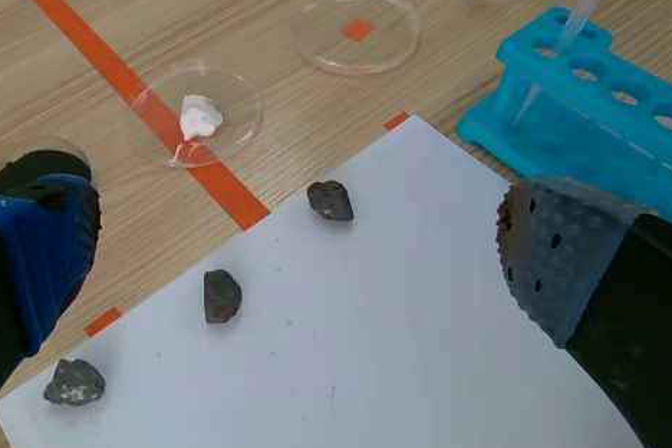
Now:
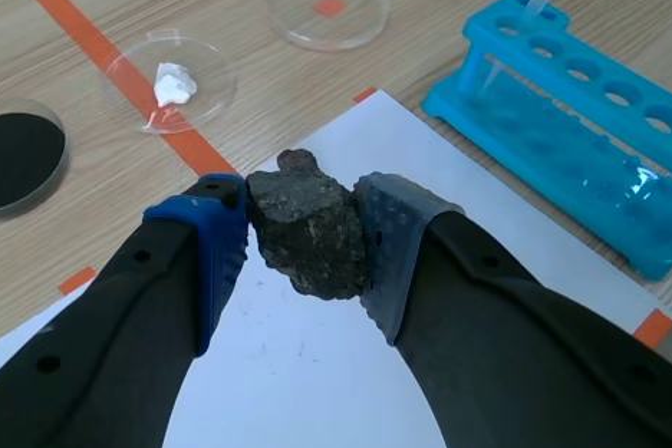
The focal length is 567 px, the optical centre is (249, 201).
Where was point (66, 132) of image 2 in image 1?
[93, 169]
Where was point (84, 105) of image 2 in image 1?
[110, 140]
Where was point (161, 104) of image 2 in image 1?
[187, 137]
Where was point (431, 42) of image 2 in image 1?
[465, 62]
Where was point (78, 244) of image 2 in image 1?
[104, 284]
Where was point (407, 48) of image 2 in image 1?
[439, 69]
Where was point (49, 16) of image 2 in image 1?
[77, 51]
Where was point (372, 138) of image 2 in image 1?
[404, 166]
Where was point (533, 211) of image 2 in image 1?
hidden
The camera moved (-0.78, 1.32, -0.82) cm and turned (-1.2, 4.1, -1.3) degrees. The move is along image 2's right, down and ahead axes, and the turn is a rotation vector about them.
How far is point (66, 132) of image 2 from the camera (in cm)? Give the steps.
In image 1: (93, 169)
Lens distortion: small
Corrected for the turn = (93, 169) rotated by (1.2, -4.1, 1.3) degrees = (49, 152)
Disparity in y = 152 - 132 = 20 px
Pixels from centre = 152 - 201 = -49 px
Depth = (focal length * move down - pixels from centre * move ahead) / disparity = (567 * 1.32 - (-49) * (-0.82)) / 20 = (748.44 - 40.18) / 20 = 708.26 / 20 = 35.4 cm
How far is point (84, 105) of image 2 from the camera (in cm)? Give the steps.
In image 1: (110, 140)
Lens distortion: small
Corrected for the turn = (110, 140) rotated by (1.2, -4.1, 1.3) degrees = (67, 123)
Disparity in y = 123 - 105 = 18 px
Pixels from centre = 123 - 201 = -78 px
Depth = (focal length * move down - pixels from centre * move ahead) / disparity = (567 * 1.32 - (-78) * (-0.82)) / 18 = (748.44 - 63.96) / 18 = 684.48 / 18 = 38.0 cm
